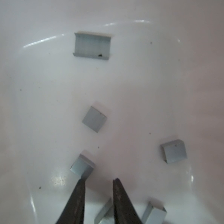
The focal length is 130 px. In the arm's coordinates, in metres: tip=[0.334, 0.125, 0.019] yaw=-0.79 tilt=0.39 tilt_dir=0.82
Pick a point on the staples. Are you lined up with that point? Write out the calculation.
Staples: pixel (95, 119)
Where the gripper would land: (96, 180)
Gap right in the image ≈ -0.001 m
Gap up in the image ≈ 0.046 m
Image right, in the arm's axes = (cos(yaw), sin(yaw)) = (cos(-0.79), sin(-0.79)) = (0.704, -0.710)
Image up, in the arm's axes = (-sin(yaw), cos(yaw)) = (0.710, 0.704)
Move = gap right · image right + gap up · image up = -0.001 · (0.704, -0.710) + 0.046 · (0.710, 0.704) = (0.032, 0.033) m
Goal = tip + move = (0.334, 0.125) + (0.032, 0.033) = (0.366, 0.158) m
Distance to move = √(0.032² + 0.033²) = 0.046 m
Lined up (within 0.02 m)? 0.046 ≥ 0.02, so no
